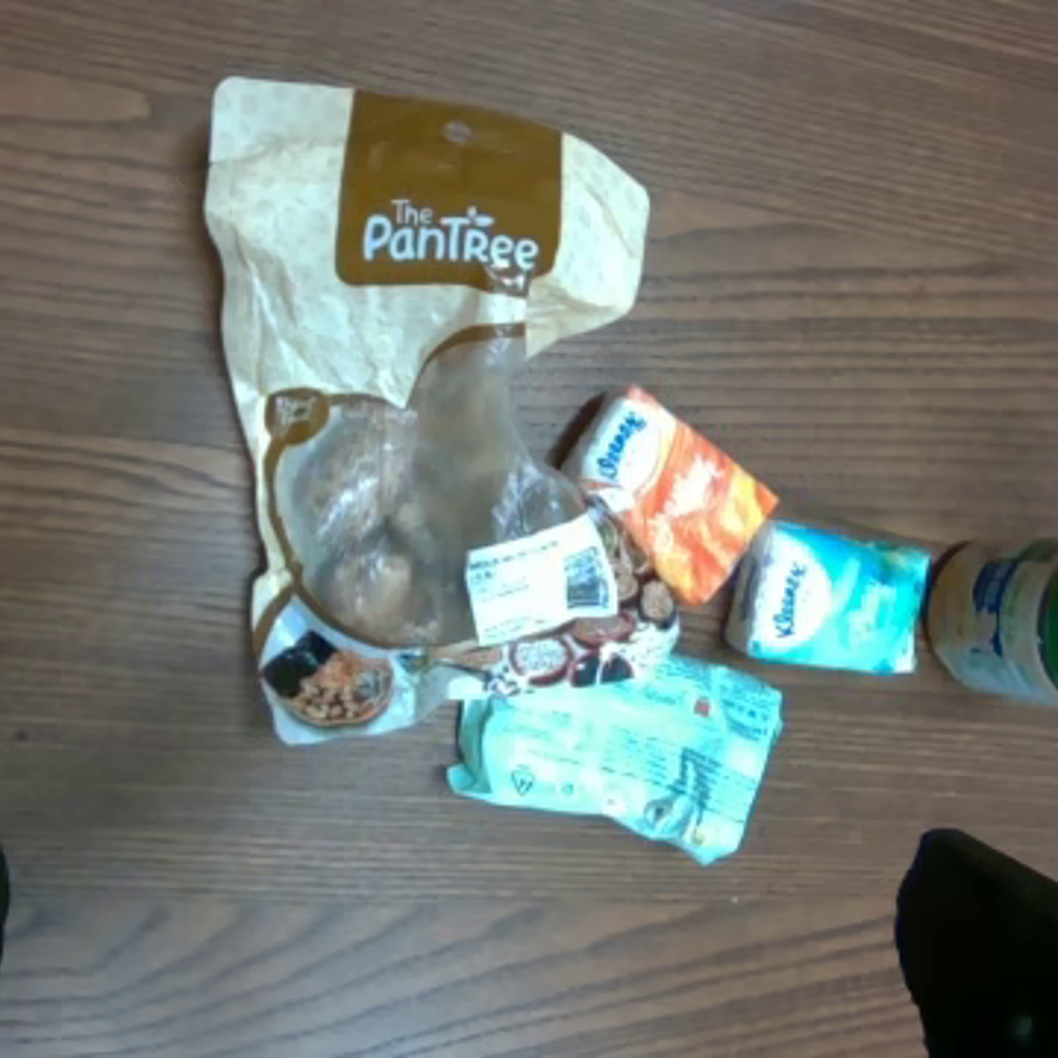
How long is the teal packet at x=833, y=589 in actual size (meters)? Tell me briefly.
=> About 0.073 m, I think.
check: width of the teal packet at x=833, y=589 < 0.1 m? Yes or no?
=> yes
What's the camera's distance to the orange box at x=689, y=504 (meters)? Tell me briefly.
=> Close to 0.353 m.
